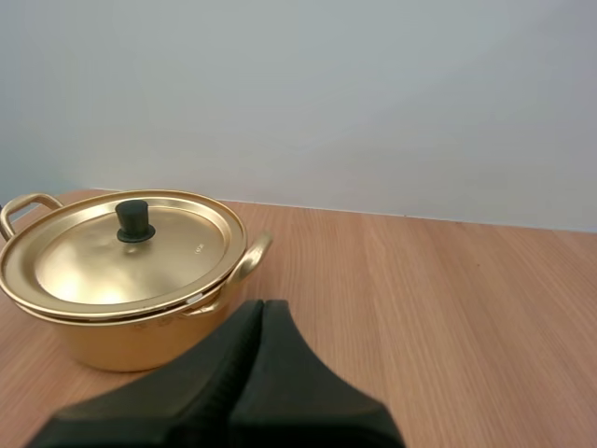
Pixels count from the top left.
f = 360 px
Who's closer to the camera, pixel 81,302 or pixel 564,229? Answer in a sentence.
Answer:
That's pixel 81,302.
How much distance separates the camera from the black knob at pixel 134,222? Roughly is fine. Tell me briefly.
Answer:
Close to 26 centimeters.
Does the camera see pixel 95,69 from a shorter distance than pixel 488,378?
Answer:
no
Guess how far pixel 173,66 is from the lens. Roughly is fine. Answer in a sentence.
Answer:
The camera is 42 centimeters from pixel 173,66.
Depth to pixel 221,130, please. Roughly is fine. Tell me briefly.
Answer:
Roughly 46 centimeters from the viewpoint.
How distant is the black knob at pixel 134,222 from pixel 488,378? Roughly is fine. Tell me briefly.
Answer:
~29 centimeters
